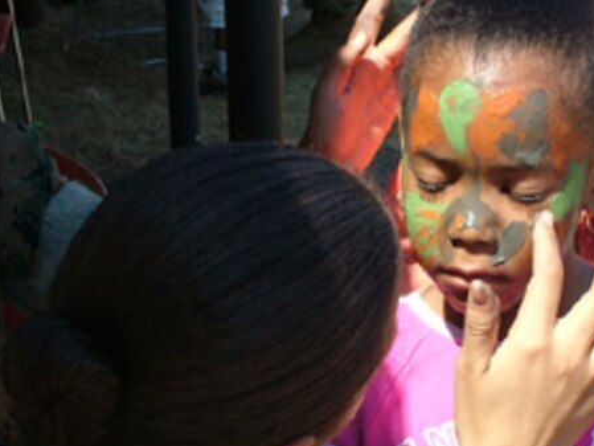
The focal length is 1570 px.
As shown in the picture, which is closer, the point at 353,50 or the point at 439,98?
the point at 439,98

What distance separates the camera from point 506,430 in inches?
60.2

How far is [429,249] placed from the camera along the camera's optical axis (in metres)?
1.78

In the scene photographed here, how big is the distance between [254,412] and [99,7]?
7.91m

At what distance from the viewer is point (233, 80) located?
2.28m

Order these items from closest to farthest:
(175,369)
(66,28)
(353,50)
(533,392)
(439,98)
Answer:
(175,369) < (533,392) < (439,98) < (353,50) < (66,28)

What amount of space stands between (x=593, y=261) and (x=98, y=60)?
243 inches

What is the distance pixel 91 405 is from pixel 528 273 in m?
0.67

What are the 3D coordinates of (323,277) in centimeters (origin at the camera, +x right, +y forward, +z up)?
(2, 131, -5)

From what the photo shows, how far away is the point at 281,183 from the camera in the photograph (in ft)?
4.40

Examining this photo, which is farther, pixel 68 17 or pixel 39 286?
pixel 68 17

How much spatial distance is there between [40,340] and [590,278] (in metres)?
0.80

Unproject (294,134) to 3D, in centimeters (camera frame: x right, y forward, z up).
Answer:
(-1, 708, 39)

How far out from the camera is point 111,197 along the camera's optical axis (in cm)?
136

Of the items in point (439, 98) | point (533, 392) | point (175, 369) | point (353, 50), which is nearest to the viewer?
point (175, 369)

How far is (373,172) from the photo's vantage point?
20.9ft

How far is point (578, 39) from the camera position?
1.80 m

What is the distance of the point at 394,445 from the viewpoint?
5.71 ft

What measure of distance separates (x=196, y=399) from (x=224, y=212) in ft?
0.51

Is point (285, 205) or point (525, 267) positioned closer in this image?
point (285, 205)

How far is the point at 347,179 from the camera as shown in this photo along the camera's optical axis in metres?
1.41

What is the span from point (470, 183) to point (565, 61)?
175 mm

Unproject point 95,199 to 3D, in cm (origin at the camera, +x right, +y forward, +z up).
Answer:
(-27, 214, 3)
